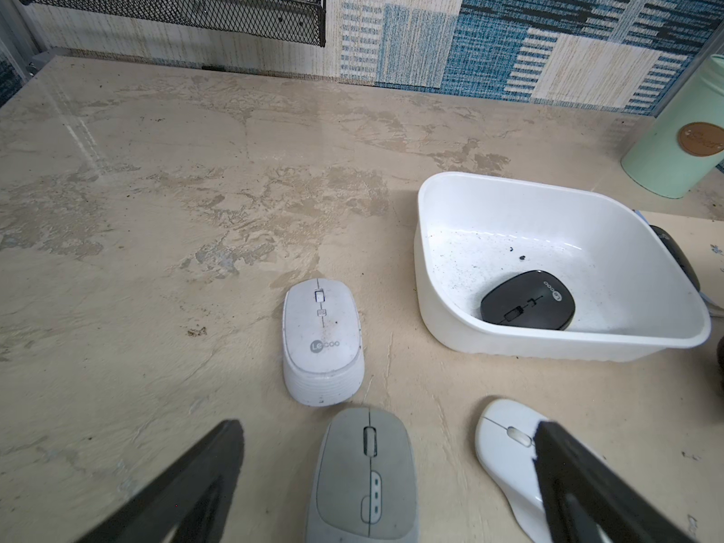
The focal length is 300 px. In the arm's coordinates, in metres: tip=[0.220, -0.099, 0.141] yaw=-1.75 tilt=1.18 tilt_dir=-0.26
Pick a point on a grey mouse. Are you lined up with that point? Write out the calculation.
Grey mouse: pixel (364, 485)
Going straight down, the gripper lands at: (361, 480)
Gap right in the image: about 0.001 m
Gap up in the image: about -0.002 m
Image right, in the arm's axes = (cos(yaw), sin(yaw)) = (cos(-1.75), sin(-1.75)) = (-0.178, -0.984)
Image up, in the arm's axes = (-sin(yaw), cos(yaw)) = (0.984, -0.178)
Move = gap right * image right + gap up * image up = 0.001 * (-0.178, -0.984) + (-0.002) * (0.984, -0.178) = (-0.002, -0.001) m
New position = tip + move = (0.220, -0.099) + (-0.002, -0.001) = (0.218, -0.100) m
Distance to move = sqrt((-0.002)^2 + (-0.001)^2) = 0.002 m
Lined up (within 0.02 m)? 0.002 < 0.02, so yes
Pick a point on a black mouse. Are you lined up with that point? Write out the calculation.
Black mouse: pixel (530, 302)
Going straight down, the gripper lands at: (361, 480)
Gap right in the image: about 0.136 m
Gap up in the image: about 0.120 m
Image right, in the arm's axes = (cos(yaw), sin(yaw)) = (cos(-1.75), sin(-1.75)) = (-0.178, -0.984)
Image up, in the arm's axes = (-sin(yaw), cos(yaw)) = (0.984, -0.178)
Move = gap right * image right + gap up * image up = 0.136 * (-0.178, -0.984) + 0.120 * (0.984, -0.178) = (0.094, -0.155) m
New position = tip + move = (0.220, -0.099) + (0.094, -0.155) = (0.314, -0.254) m
Distance to move = sqrt(0.094^2 + (-0.155)^2) = 0.181 m
Lined up (within 0.02 m)? 0.181 >= 0.02, so no
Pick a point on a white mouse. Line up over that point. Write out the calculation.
White mouse: pixel (322, 342)
Going straight down, the gripper lands at: (361, 480)
Gap right in the image: about -0.032 m
Gap up in the image: about 0.075 m
Image right, in the arm's axes = (cos(yaw), sin(yaw)) = (cos(-1.75), sin(-1.75)) = (-0.178, -0.984)
Image up, in the arm's axes = (-sin(yaw), cos(yaw)) = (0.984, -0.178)
Move = gap right * image right + gap up * image up = -0.032 * (-0.178, -0.984) + 0.075 * (0.984, -0.178) = (0.079, 0.018) m
New position = tip + move = (0.220, -0.099) + (0.079, 0.018) = (0.299, -0.081) m
Distance to move = sqrt(0.079^2 + 0.018^2) = 0.081 m
Lined up before the move (within 0.02 m)? 0.081 >= 0.02, so no
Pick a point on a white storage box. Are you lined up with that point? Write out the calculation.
White storage box: pixel (488, 221)
Going straight down, the gripper lands at: (361, 480)
Gap right in the image: about 0.126 m
Gap up in the image: about 0.224 m
Image right, in the arm's axes = (cos(yaw), sin(yaw)) = (cos(-1.75), sin(-1.75)) = (-0.178, -0.984)
Image up, in the arm's axes = (-sin(yaw), cos(yaw)) = (0.984, -0.178)
Move = gap right * image right + gap up * image up = 0.126 * (-0.178, -0.984) + 0.224 * (0.984, -0.178) = (0.198, -0.164) m
New position = tip + move = (0.220, -0.099) + (0.198, -0.164) = (0.418, -0.263) m
Distance to move = sqrt(0.198^2 + (-0.164)^2) = 0.257 m
Lined up (within 0.02 m)? 0.257 >= 0.02, so no
